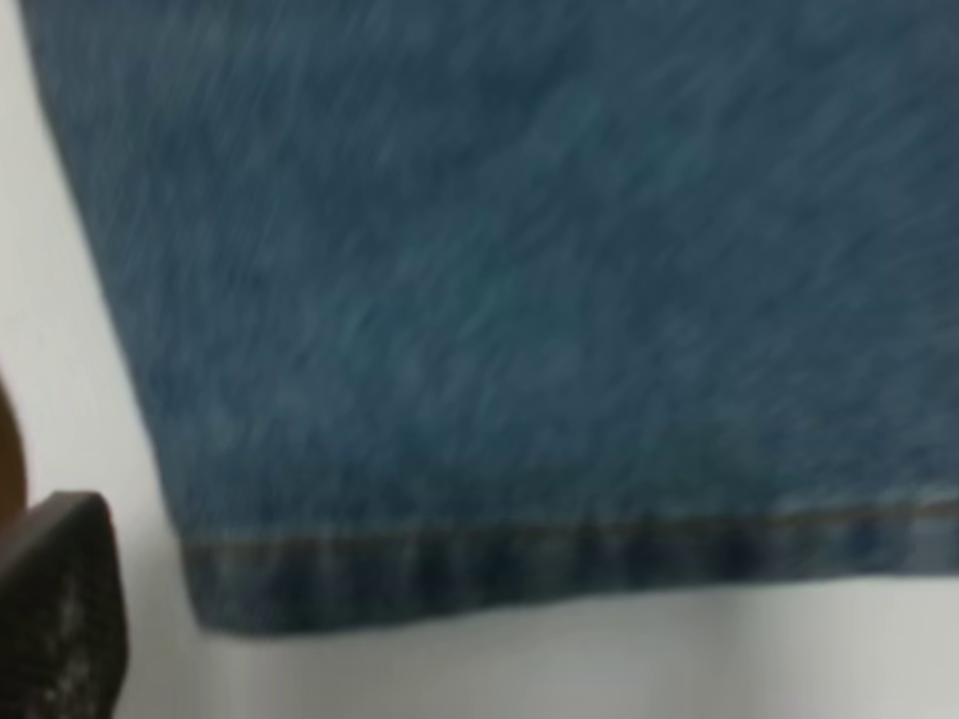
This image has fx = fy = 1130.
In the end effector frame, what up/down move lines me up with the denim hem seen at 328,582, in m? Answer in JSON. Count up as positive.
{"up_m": -0.044}
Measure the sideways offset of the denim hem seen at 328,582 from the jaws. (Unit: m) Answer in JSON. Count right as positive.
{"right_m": -0.036}
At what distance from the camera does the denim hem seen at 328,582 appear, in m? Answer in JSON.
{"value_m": 0.187}
